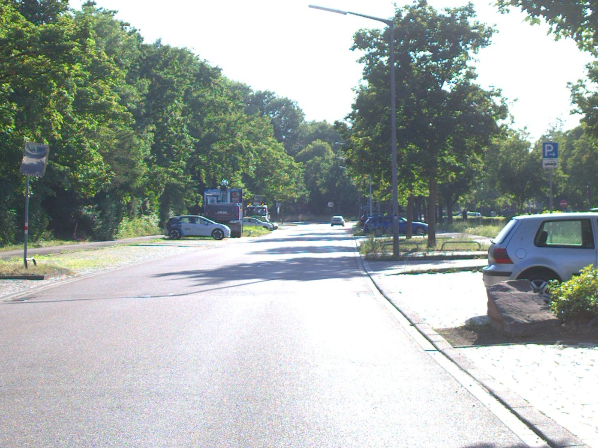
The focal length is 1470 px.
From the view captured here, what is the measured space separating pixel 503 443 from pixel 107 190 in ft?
217

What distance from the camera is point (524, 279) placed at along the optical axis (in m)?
20.9

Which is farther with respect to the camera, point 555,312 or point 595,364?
point 555,312

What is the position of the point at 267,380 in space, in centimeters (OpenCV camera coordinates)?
(-29, 146, 1382)

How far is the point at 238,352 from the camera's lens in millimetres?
16675

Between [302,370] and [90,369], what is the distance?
2.13 metres

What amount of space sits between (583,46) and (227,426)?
8.54 m

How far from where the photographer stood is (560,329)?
55.7 feet

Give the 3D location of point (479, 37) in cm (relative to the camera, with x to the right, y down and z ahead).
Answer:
(710, -729, 5795)

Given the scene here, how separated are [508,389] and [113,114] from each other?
59.9m

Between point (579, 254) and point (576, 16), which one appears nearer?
point (576, 16)

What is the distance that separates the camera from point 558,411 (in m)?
11.7

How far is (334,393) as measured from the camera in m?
12.9

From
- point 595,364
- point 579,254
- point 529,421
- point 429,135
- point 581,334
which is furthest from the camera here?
point 429,135

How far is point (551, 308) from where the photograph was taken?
1789 cm

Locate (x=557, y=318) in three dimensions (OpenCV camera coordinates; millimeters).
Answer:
(3046, 1102, 17420)

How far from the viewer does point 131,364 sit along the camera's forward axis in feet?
49.9

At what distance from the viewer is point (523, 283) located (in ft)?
69.0

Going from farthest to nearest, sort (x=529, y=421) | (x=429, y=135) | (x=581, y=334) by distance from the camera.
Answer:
1. (x=429, y=135)
2. (x=581, y=334)
3. (x=529, y=421)

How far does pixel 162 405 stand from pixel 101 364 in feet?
11.1

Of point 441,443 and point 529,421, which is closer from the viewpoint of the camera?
point 441,443

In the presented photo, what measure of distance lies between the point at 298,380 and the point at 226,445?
3.88 meters

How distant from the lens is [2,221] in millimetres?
61742
